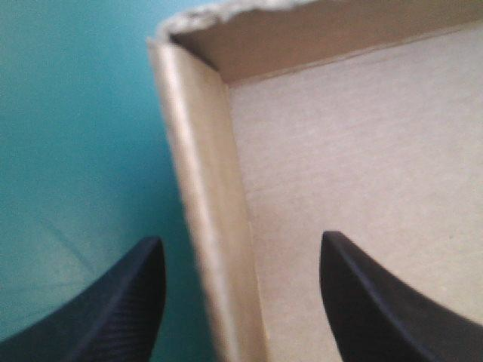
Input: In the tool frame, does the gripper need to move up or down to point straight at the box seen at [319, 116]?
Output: Up
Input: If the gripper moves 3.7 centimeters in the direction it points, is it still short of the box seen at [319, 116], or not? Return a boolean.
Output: True
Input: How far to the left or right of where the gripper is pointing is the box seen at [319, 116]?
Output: 3.6 centimeters to the right
